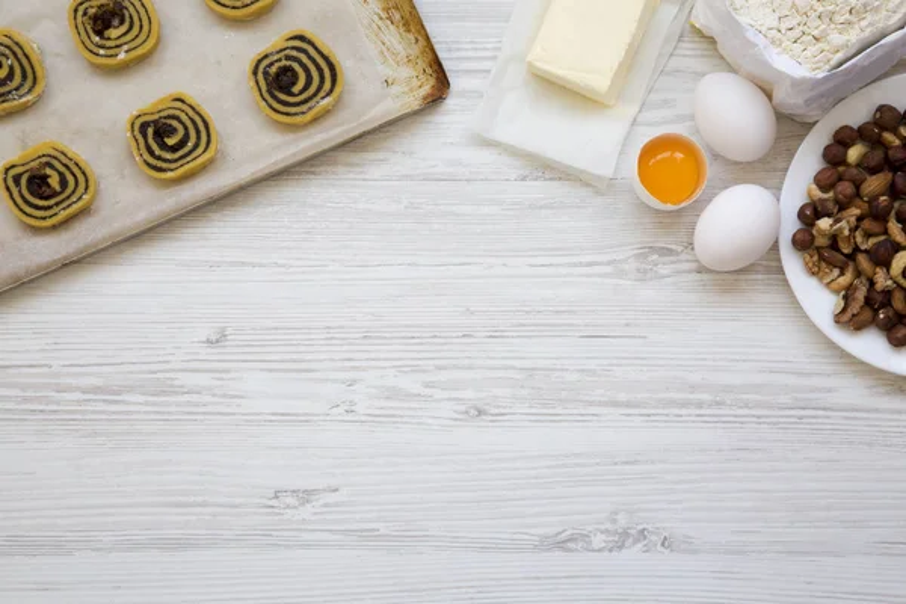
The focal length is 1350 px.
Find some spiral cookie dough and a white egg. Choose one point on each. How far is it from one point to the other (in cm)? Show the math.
Spiral cookie dough: pixel (296, 79), depth ≈ 84.1 cm
White egg: pixel (734, 117), depth ≈ 80.9 cm
Offset across the image ≈ 26.7 cm
Depth offset = 84.1 − 80.9 = 3.2 cm
Total distance = √(offset across the image² + depth offset²) = √(26.7² + 3.2²) = 26.9 cm
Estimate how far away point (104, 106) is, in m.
0.848
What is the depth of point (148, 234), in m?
0.864
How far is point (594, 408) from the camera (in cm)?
85.9
